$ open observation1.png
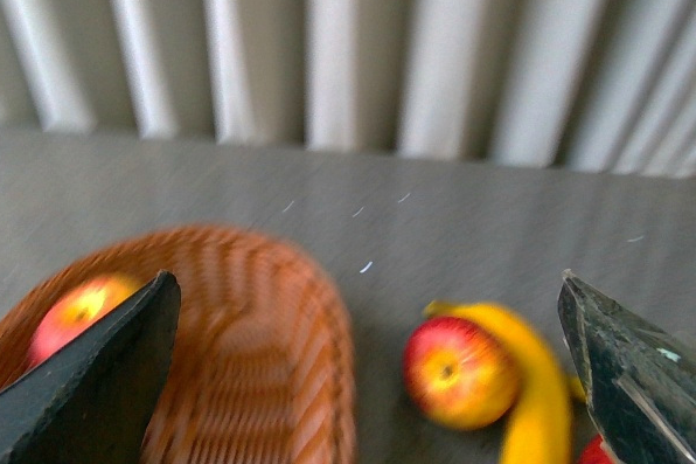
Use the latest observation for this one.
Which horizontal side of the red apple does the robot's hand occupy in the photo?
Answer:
Left
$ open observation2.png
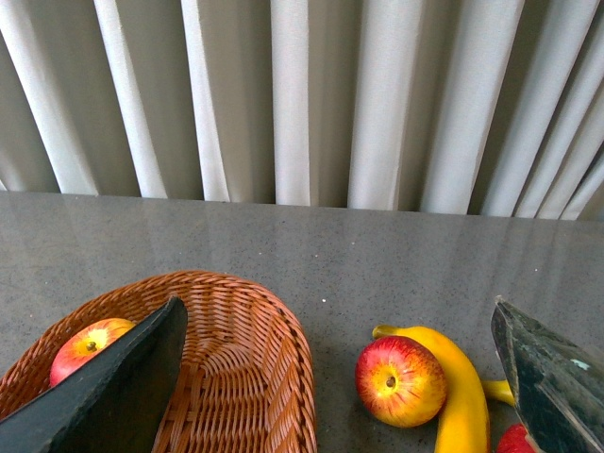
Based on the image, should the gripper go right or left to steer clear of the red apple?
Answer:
Left
